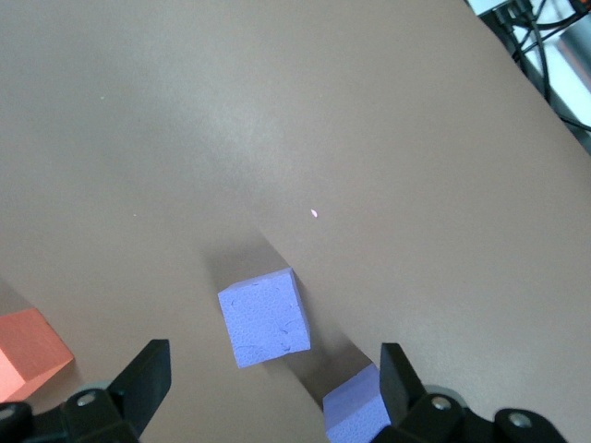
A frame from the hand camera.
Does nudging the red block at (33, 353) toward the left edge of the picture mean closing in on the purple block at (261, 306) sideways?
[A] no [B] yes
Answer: [A] no
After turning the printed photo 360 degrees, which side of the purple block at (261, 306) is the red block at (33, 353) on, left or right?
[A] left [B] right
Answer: [A] left
